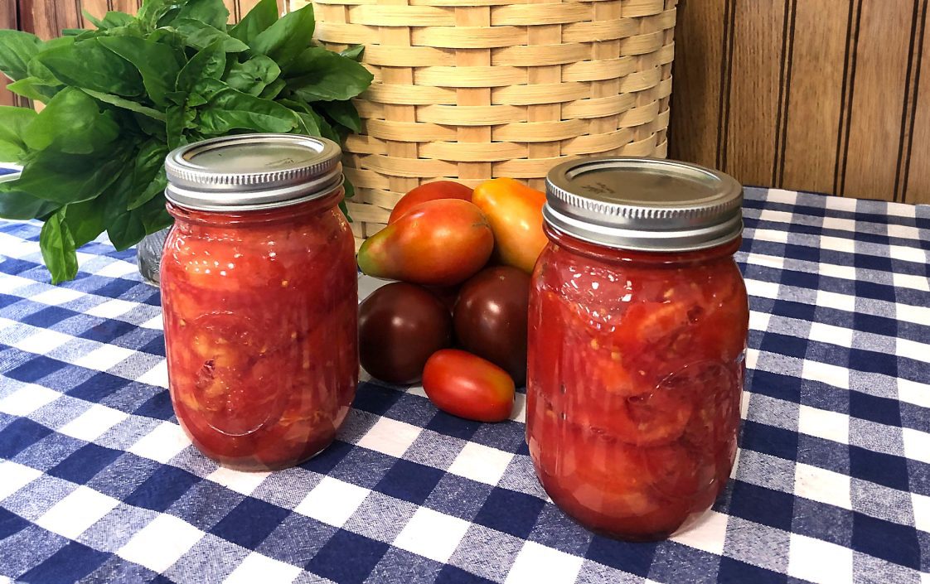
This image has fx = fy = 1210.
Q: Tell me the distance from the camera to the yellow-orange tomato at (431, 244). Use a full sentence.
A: The distance between the lens and the yellow-orange tomato at (431, 244) is 547 mm.
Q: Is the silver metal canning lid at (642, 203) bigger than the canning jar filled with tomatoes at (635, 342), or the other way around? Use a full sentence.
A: Between the silver metal canning lid at (642, 203) and the canning jar filled with tomatoes at (635, 342), the one that would be longer end to end is the canning jar filled with tomatoes.
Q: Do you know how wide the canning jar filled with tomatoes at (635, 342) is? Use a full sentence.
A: Measured across, the canning jar filled with tomatoes at (635, 342) comes to 78 mm.
